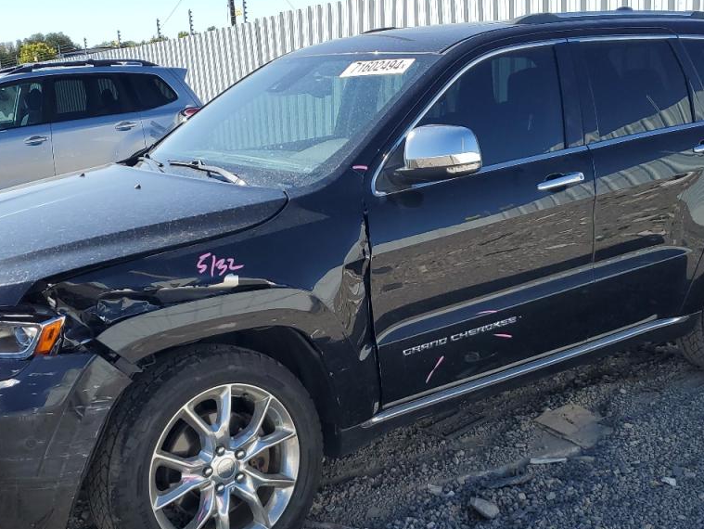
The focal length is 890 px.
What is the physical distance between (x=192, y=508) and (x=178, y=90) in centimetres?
767

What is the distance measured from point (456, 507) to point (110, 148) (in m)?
7.04

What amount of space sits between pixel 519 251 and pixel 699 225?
1.22 metres

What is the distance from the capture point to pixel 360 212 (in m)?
3.38

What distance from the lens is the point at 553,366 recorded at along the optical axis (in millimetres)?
3985

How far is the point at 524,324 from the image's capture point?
12.5 ft

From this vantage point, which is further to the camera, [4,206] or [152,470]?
[4,206]

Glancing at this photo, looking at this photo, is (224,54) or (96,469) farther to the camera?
(224,54)

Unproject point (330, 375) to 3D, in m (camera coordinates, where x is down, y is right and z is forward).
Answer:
(0.41, -0.08, 3.30)

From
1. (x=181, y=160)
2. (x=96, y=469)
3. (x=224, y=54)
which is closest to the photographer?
(x=96, y=469)

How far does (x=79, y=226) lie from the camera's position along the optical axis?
10.3ft

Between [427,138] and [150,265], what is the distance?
3.76ft

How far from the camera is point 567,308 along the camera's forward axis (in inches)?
156

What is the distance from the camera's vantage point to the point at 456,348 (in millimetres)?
3618

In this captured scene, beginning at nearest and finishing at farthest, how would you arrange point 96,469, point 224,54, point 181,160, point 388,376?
point 96,469 → point 388,376 → point 181,160 → point 224,54

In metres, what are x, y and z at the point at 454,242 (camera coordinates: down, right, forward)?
(-0.09, 0.42, 3.58)

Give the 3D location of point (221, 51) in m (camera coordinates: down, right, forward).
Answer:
(-4.36, -2.68, 18.60)

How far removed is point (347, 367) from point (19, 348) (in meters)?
1.16

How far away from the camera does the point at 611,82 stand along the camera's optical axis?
4.25 meters

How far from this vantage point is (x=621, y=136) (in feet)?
13.7

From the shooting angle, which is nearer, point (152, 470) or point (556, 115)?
point (152, 470)

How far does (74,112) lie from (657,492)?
775cm

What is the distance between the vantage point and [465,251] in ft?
11.8
